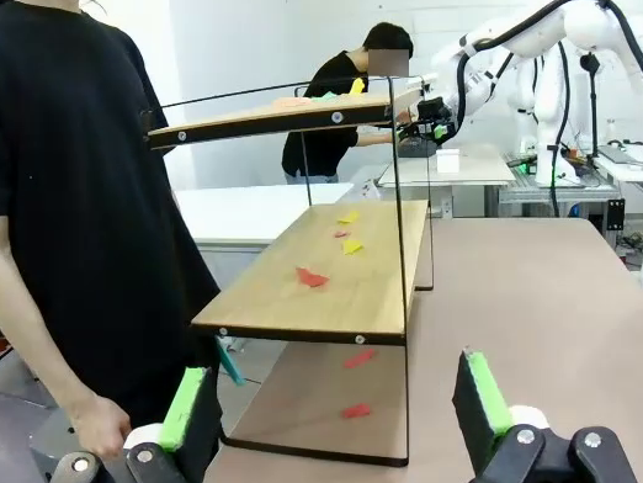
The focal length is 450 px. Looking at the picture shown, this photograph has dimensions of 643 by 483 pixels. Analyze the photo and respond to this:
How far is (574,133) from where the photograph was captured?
2.495 metres

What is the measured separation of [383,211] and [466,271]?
0.805 feet

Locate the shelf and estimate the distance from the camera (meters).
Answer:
(314, 292), 0.436 meters

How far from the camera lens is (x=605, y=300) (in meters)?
0.636

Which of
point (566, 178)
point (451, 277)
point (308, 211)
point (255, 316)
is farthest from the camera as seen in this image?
point (566, 178)

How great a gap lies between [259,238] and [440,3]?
115.12 inches

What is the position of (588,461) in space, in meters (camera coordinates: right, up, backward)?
(0.061, -0.049, -0.079)

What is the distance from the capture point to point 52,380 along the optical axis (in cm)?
50.8

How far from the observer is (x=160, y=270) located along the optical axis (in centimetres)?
67.4

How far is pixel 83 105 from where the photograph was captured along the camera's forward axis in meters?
0.542

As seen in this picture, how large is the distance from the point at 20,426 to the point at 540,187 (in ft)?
8.849

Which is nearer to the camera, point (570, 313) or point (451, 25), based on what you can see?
point (570, 313)

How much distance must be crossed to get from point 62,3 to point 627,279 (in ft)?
3.495

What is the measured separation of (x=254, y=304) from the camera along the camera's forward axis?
0.427m

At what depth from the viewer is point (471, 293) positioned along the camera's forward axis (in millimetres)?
725

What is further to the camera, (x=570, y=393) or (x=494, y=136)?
(x=494, y=136)

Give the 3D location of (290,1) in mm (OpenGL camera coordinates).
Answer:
(-244, 1981, -3315)

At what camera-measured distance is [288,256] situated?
1.763ft
